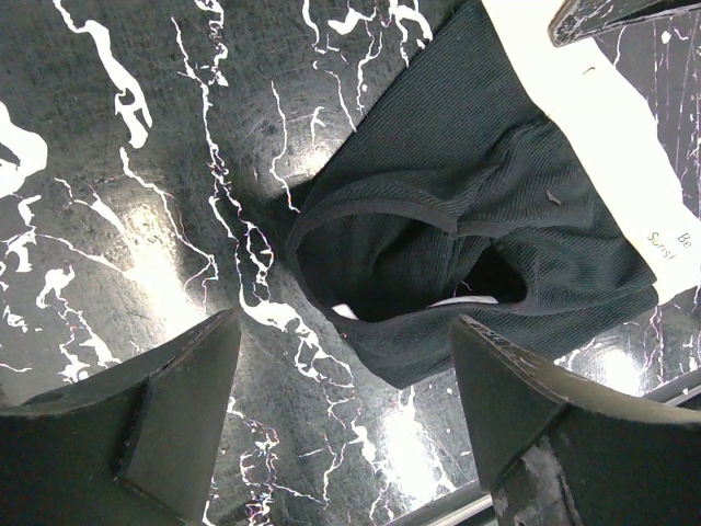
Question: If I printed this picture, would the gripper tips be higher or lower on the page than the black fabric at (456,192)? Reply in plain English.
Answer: In the picture, the gripper tips appear lower than the black fabric at (456,192).

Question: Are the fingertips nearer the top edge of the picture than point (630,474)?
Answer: Yes.

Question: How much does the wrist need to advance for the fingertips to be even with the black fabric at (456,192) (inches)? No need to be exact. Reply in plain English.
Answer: Along the gripper's pointing direction, the black fabric at (456,192) lies ahead of the fingertips by 3 in.

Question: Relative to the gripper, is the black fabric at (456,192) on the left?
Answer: No.

